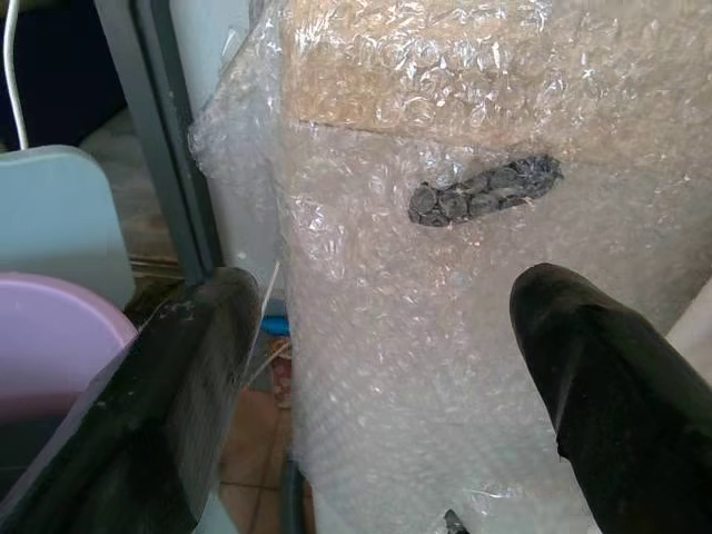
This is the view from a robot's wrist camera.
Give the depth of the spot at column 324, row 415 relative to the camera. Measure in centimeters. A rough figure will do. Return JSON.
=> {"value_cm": 27}
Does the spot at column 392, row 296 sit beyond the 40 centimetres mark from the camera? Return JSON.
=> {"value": false}
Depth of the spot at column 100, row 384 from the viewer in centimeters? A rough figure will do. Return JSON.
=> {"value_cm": 6}
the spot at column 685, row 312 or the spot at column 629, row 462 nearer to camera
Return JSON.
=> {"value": "spot at column 629, row 462"}
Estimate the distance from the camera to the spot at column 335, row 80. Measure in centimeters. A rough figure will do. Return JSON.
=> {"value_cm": 16}
